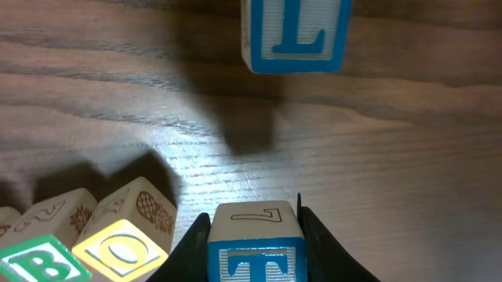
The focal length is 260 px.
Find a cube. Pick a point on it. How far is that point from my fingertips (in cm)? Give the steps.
Where the fingertips would meet: pixel (248, 233), depth ~ 9.5 cm
Cube: pixel (256, 247), depth ~ 7.5 cm
Ahead = object depth - fingertip depth = 7.5 - 9.5 = -2.0 cm
Right of the fingertips ~ 0.3 cm
Down from the fingertips ~ -0.3 cm
Distance = sqrt(ahead**2 + right**2 + down**2) = sqrt((-2.0)**2 + 0.3**2 + (-0.3)**2) = 2.0 cm
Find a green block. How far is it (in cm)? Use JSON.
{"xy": [39, 261], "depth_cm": 10.3}
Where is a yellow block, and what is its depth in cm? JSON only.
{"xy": [118, 251], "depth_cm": 10.5}
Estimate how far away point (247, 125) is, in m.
0.12
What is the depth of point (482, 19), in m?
0.11
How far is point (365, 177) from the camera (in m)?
0.14
